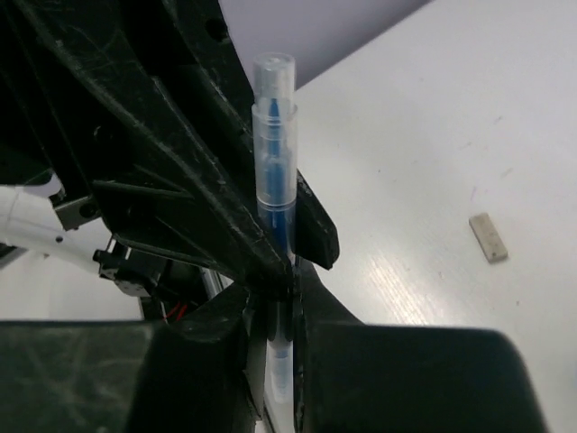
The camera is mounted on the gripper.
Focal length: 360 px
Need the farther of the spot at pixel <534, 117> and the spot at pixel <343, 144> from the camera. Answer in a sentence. Between the spot at pixel <534, 117> and the spot at pixel <343, 144>, the greater distance from the camera belongs to the spot at pixel <343, 144>.
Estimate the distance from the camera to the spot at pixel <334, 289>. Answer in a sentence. In this image, the depth of the spot at pixel <334, 289> is roughly 16.9 inches.
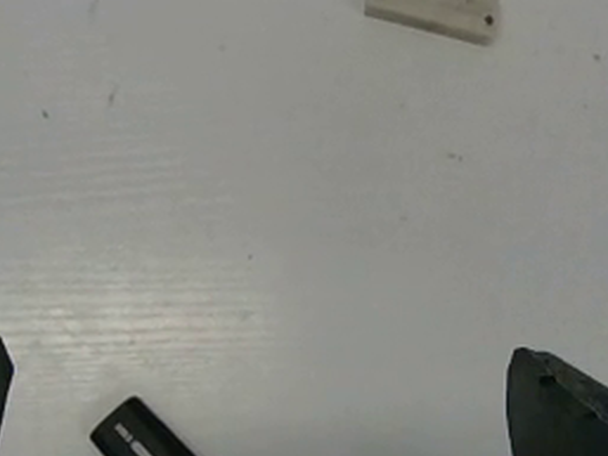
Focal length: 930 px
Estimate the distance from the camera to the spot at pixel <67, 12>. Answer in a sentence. In this image, the depth of the spot at pixel <67, 12> is roughly 15.2 inches.
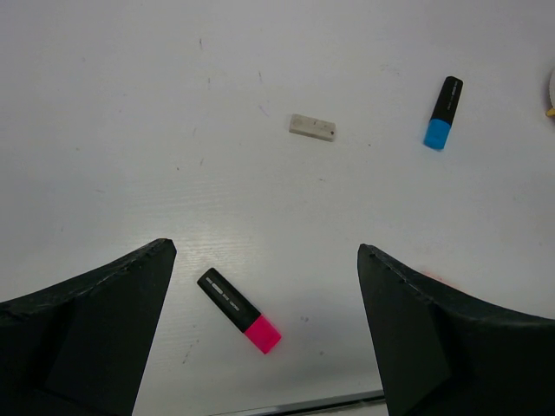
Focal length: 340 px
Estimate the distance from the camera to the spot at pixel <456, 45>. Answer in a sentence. In this image, the depth of the spot at pixel <456, 45> is roughly 18.4 inches.
